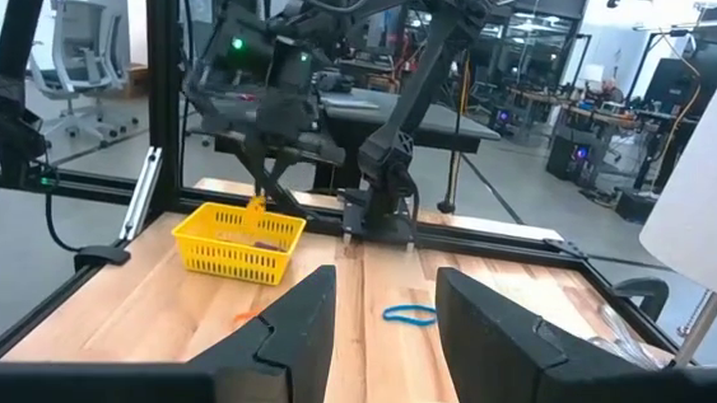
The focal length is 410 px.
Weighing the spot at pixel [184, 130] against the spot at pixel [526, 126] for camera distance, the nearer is the spot at pixel [184, 130].
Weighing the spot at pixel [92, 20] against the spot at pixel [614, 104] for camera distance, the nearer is the spot at pixel [92, 20].
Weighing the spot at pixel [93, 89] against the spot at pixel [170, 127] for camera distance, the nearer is the spot at pixel [170, 127].
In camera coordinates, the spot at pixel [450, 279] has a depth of 0.3 feet.
